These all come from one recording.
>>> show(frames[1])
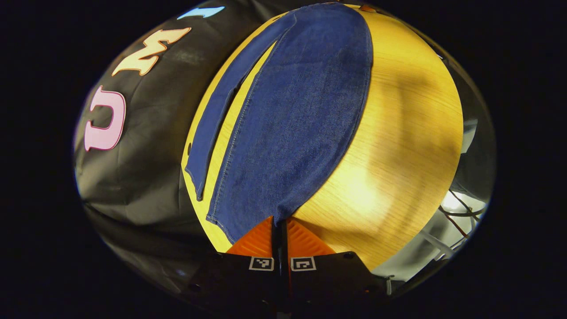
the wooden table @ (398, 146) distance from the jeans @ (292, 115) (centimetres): 11.8
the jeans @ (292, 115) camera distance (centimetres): 15.5
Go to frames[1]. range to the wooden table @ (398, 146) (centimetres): 8.3
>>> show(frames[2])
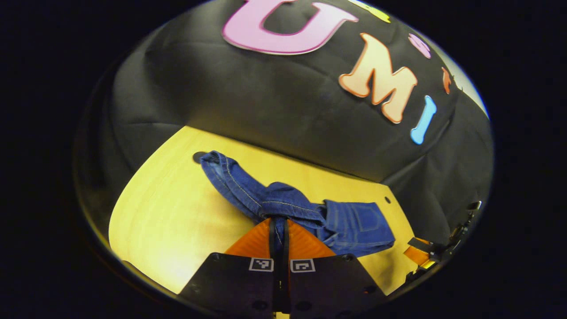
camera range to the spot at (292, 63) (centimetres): 26.5
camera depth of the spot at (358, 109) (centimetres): 36.5
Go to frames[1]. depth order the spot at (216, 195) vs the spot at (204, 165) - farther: spot at (204, 165)
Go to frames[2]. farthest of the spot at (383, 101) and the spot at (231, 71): spot at (383, 101)
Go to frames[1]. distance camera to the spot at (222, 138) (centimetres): 27.5
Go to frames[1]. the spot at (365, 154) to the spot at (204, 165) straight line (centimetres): 32.8
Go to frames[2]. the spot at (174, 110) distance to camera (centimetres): 31.0
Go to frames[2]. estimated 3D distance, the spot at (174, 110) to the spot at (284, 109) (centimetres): 34.0
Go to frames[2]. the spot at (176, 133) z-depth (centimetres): 36.7
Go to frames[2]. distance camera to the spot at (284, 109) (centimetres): 36.8
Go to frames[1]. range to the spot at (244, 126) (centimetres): 21.8
